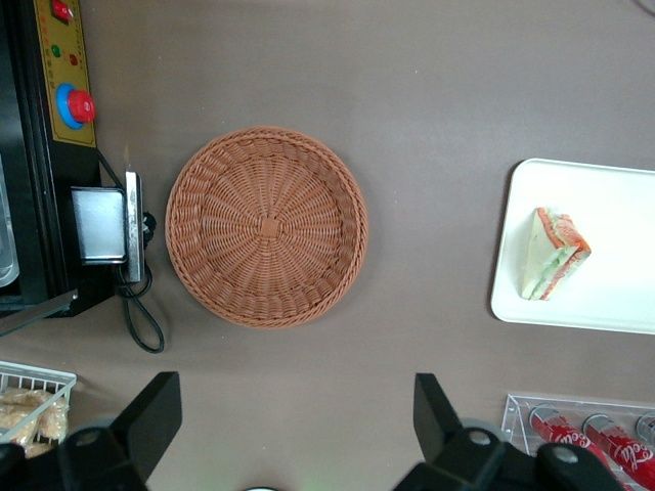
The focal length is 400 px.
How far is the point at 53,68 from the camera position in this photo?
0.50 m

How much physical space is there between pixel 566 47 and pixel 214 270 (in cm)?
63.5

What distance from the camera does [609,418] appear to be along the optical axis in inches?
27.31

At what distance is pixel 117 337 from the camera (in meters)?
0.65

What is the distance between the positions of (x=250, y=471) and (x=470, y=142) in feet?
2.20

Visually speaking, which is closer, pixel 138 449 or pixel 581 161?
pixel 138 449

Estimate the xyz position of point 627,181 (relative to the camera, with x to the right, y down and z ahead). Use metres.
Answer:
(0.473, -0.110, 0.626)

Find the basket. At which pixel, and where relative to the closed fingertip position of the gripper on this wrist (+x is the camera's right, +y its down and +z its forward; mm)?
(266,226), offset (-85, -90, 444)

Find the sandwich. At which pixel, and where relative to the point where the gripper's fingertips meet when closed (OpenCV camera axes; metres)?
(553,266), offset (0.331, -0.030, 0.401)

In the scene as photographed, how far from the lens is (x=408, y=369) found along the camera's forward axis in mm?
674

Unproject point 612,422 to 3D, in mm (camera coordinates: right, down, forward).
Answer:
(492, 300, 689)

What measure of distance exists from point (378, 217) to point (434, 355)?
254 millimetres

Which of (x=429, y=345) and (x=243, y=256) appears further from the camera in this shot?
(x=429, y=345)

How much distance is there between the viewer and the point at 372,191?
24.52 inches

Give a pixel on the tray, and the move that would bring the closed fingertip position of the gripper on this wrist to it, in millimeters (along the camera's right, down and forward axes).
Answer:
(613,184), offset (462, -158, 463)

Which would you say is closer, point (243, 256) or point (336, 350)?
point (243, 256)

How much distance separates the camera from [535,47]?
593mm

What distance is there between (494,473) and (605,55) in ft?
2.36

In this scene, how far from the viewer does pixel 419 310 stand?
0.66m

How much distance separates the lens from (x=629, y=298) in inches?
25.91
